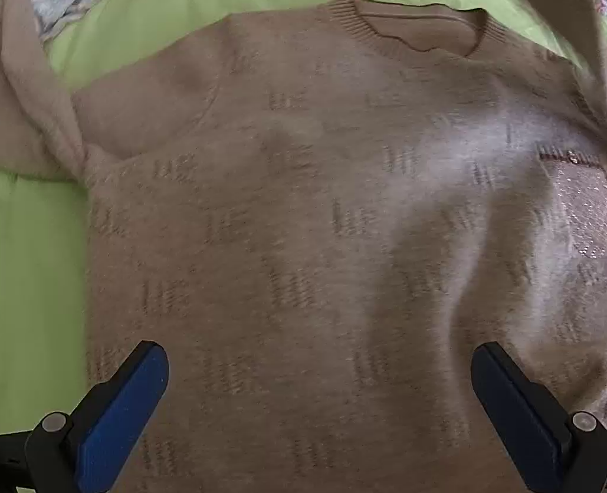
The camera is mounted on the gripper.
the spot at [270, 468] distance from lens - 130 millimeters
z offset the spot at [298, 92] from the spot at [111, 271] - 73 millimeters
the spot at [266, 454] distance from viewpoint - 133 millimeters
